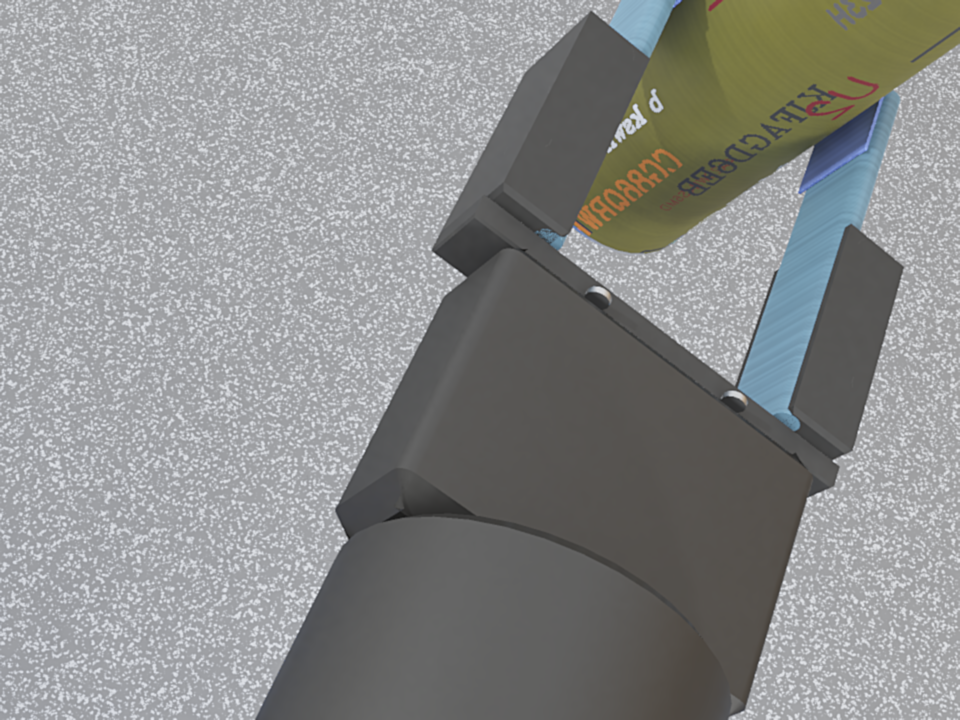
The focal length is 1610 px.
Q: How much farther from the viewer is the surface at (x=163, y=147) than the surface at (x=889, y=96)? I need it in inches. Return JSON.
A: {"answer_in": 54}
Q: Depth estimate for the surface at (x=686, y=192), please. I need it in inches. Return JSON.
A: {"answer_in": 15}
Q: How far does the surface at (x=752, y=703) lie from the point of view of this shot? I need it in inches. Return JSON.
A: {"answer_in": 57}
